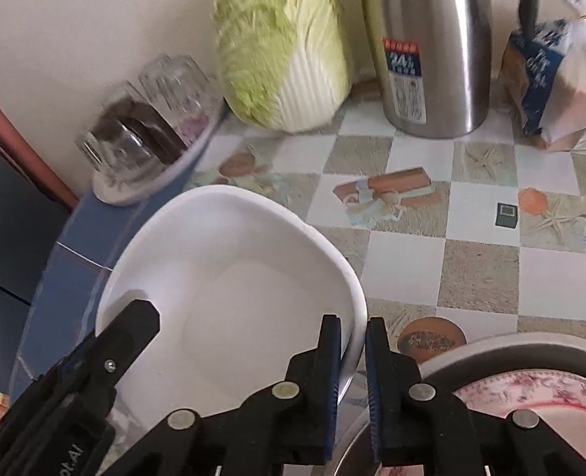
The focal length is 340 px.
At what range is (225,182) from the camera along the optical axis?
40.0 centimetres

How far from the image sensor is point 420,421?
0.221 ft

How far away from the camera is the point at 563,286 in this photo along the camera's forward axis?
206 millimetres

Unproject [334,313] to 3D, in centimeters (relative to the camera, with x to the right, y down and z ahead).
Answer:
(1.6, 3.0, 13.1)

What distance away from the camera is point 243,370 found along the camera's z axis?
0.160m

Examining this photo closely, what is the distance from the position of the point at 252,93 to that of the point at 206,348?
0.835 feet

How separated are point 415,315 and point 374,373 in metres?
0.177

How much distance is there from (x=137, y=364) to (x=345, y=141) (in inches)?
12.27

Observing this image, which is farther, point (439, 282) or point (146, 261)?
point (439, 282)

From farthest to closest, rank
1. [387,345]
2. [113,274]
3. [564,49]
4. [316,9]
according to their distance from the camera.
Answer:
1. [316,9]
2. [564,49]
3. [113,274]
4. [387,345]

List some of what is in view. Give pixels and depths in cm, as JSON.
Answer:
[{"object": "bagged bread loaf", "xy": [573, 87], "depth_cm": 18.6}]

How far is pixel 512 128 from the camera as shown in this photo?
0.972 ft

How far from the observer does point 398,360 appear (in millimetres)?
91

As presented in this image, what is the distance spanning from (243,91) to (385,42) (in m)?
0.149

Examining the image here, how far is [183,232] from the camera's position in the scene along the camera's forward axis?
153mm

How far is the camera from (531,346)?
0.496ft

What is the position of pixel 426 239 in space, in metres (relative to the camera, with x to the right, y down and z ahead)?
(0.114, 0.002, 0.274)

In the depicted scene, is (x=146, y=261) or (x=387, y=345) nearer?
(x=387, y=345)
